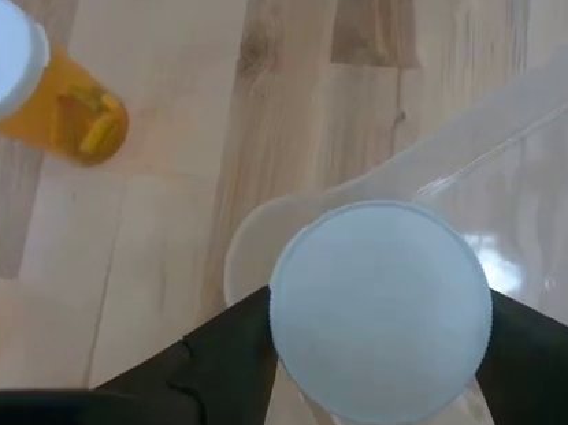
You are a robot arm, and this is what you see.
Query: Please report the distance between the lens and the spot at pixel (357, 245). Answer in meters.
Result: Roughly 0.091 meters
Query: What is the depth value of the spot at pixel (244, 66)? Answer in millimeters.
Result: Roughly 214 millimeters
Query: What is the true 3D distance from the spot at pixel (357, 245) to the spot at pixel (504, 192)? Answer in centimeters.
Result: Roughly 11.9 centimeters
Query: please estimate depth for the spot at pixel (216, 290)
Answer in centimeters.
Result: Roughly 19.7 centimeters
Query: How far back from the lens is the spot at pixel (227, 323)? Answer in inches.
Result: Roughly 3.2 inches
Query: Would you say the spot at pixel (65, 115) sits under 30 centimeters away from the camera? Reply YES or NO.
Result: YES
